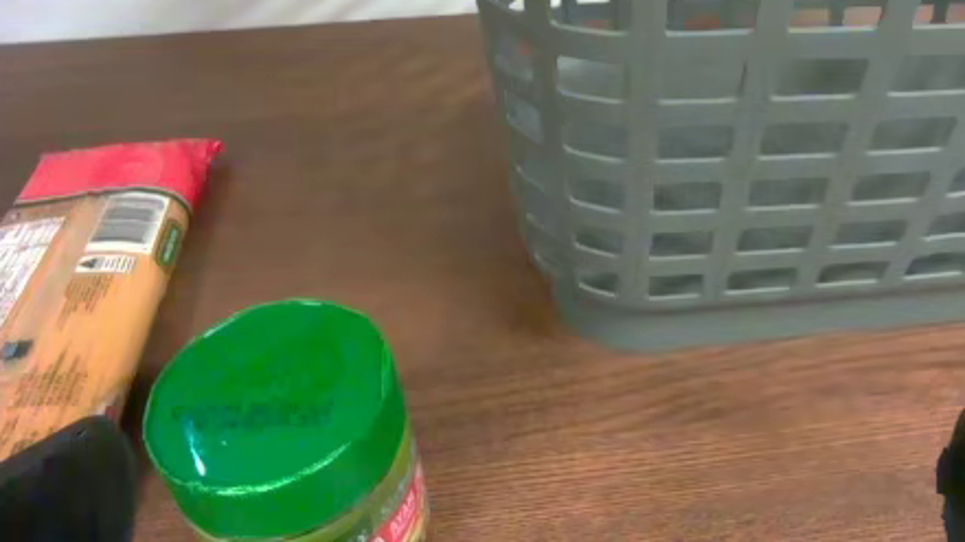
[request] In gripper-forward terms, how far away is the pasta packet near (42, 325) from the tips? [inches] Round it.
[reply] about 6 in
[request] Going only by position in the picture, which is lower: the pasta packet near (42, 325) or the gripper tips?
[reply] the gripper tips
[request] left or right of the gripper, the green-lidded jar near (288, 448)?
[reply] left
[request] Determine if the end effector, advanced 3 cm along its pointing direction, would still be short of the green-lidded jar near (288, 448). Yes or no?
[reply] yes
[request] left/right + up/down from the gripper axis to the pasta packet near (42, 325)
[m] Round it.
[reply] left by 0.22 m, then down by 0.10 m
